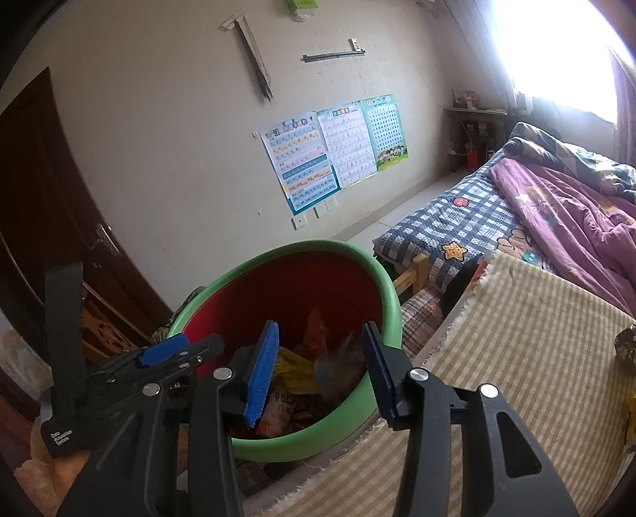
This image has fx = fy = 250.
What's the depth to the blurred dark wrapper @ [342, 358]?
~29.2 cm.

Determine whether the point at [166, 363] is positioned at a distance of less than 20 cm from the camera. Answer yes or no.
Yes.

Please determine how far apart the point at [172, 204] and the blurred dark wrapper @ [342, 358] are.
~123.2 cm.

